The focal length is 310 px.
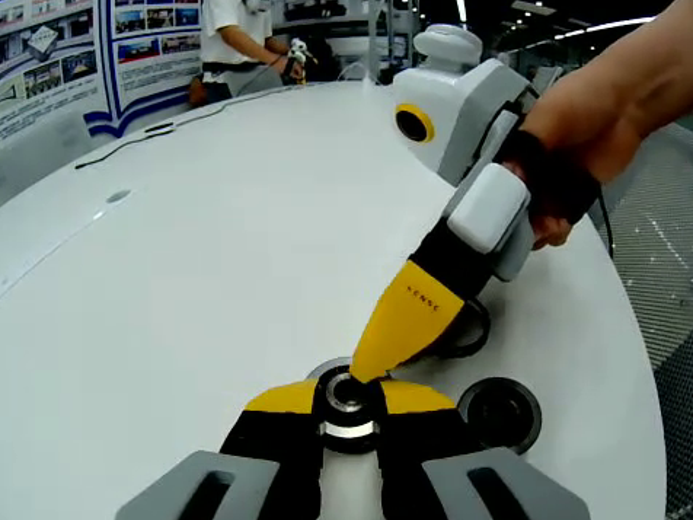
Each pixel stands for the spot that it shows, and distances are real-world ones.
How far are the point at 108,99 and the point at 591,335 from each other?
2514 mm

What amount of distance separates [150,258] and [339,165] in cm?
26.1

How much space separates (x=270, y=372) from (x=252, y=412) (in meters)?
0.07

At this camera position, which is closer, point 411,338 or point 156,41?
point 411,338

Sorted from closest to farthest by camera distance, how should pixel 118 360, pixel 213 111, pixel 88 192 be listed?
pixel 118 360, pixel 88 192, pixel 213 111

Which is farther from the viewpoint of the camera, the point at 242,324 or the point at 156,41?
the point at 156,41

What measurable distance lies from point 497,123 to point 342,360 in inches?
5.30

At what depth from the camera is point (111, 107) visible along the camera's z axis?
149.5 cm

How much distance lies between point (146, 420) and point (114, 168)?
0.58 metres

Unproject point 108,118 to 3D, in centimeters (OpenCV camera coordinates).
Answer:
(-168.5, -95.9, 151.4)

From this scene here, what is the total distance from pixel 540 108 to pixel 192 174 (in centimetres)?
43.1

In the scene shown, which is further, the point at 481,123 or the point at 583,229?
the point at 583,229

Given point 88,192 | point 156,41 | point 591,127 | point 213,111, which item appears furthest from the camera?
point 156,41

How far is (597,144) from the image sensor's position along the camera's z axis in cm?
12.0

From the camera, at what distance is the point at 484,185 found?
0.11 m

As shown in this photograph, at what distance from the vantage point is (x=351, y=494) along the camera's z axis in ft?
0.33

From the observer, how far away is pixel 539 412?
10.6 centimetres

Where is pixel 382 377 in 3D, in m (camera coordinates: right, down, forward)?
(0.015, 0.050, 0.123)

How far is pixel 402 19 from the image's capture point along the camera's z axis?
2647mm

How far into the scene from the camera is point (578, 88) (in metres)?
0.11

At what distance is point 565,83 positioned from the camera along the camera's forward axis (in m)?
0.11

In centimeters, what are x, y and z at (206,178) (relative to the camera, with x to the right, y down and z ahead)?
(-19.2, -10.9, 37.8)

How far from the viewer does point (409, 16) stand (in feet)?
8.61
